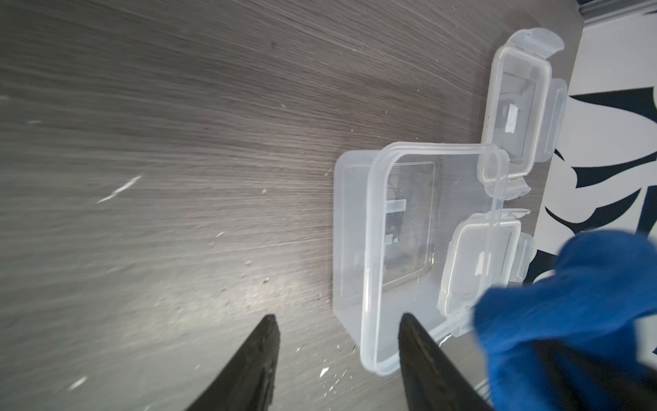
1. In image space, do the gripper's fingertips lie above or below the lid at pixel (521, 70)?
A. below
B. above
A. below
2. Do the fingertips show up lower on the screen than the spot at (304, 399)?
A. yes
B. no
B. no
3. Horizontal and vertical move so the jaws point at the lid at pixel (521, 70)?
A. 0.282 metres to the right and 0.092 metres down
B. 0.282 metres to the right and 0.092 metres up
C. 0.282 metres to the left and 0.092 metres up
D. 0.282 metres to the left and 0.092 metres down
B. 0.282 metres to the right and 0.092 metres up
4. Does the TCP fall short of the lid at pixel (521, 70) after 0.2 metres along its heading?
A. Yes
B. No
A. Yes
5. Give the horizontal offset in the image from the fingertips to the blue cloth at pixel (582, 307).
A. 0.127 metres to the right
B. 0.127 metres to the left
A. 0.127 metres to the right
